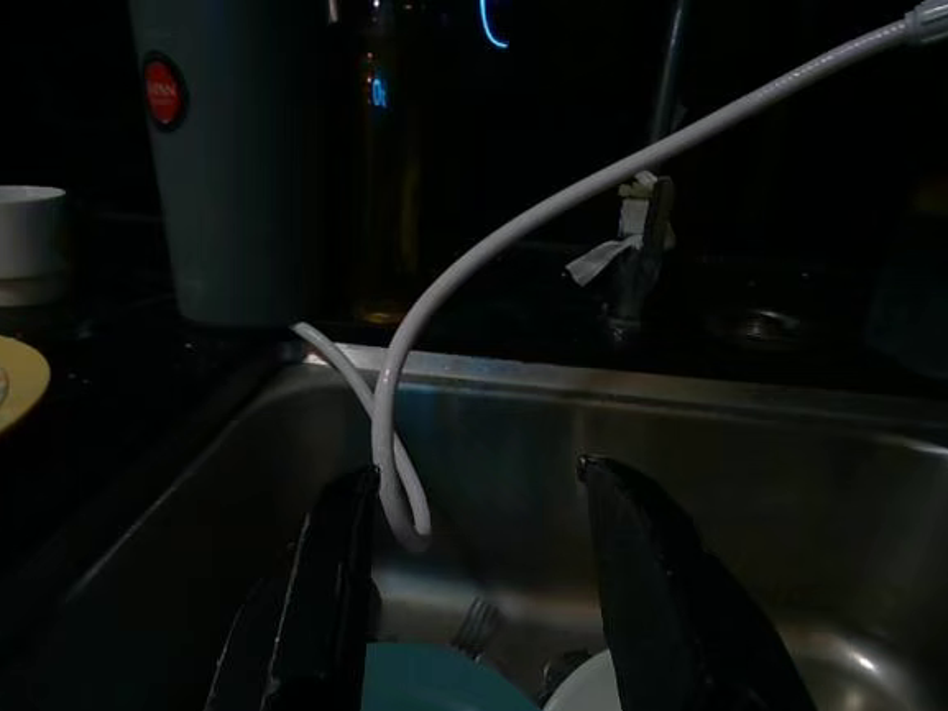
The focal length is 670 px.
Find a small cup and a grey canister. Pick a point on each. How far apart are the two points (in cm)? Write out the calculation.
Small cup: pixel (9, 242), depth ≈ 48.0 cm
Grey canister: pixel (230, 66), depth ≈ 40.3 cm
Offset in the image plane ≈ 20.4 cm
Depth offset = 48.0 − 40.3 = 7.7 cm
Distance = √(offset in the image plane² + depth offset²) = √(20.4² + 7.7²) = 21.8 cm
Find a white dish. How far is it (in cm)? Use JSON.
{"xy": [582, 706], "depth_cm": 42.2}
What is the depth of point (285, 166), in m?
0.44
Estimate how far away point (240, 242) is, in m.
0.45
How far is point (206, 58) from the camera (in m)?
0.40
